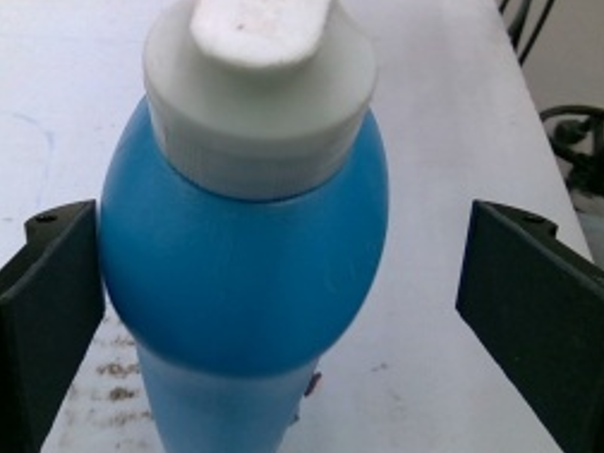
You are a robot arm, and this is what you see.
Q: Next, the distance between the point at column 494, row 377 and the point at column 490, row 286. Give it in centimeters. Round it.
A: 17 centimeters.
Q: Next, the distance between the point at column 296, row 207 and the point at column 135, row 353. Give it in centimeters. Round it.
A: 17 centimeters.
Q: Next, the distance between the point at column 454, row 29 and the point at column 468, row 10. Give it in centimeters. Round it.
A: 3 centimeters.
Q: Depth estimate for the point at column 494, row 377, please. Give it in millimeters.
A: 258 millimeters.
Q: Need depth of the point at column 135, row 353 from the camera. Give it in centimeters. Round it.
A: 23 centimeters.
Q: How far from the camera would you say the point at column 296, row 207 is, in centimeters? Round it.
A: 10 centimeters.
